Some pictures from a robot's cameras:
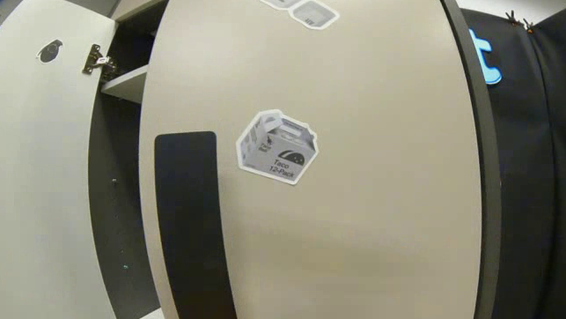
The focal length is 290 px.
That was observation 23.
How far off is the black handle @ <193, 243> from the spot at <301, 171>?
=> 0.097 m
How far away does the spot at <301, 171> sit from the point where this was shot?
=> 0.207 m
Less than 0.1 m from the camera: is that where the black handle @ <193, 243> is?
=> No
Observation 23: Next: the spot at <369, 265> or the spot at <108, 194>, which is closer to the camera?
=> The spot at <369, 265>
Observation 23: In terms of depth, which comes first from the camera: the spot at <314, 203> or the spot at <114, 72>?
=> The spot at <314, 203>
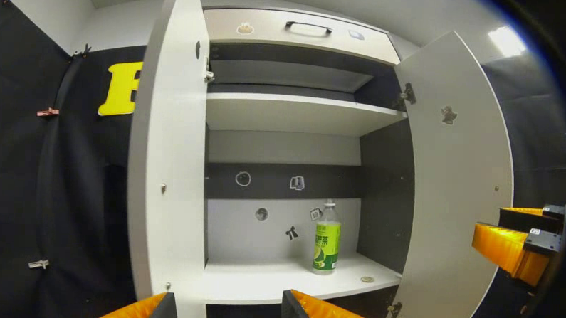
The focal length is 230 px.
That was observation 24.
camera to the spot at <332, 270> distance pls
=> 0.517 m
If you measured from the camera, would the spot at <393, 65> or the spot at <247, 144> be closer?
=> The spot at <393, 65>
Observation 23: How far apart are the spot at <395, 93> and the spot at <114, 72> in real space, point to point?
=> 0.457 m
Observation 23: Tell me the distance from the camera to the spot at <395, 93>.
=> 0.205 m
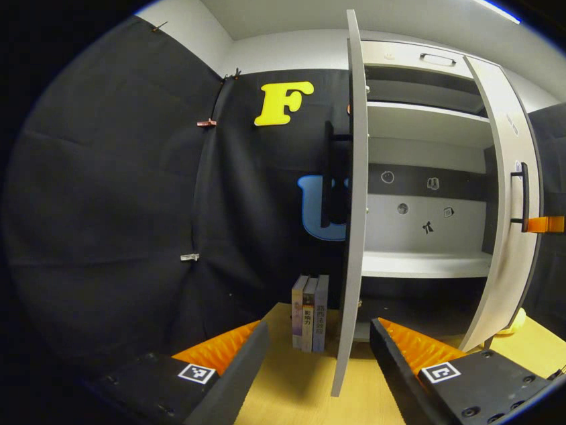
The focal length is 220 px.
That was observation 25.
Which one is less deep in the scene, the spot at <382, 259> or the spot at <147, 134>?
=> The spot at <382, 259>
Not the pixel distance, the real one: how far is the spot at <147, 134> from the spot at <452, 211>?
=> 1.151 m
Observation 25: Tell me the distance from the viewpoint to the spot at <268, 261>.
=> 0.958 m
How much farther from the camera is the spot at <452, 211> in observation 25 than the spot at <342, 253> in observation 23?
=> 0.394 m
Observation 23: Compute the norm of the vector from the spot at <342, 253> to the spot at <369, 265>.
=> 0.024 m
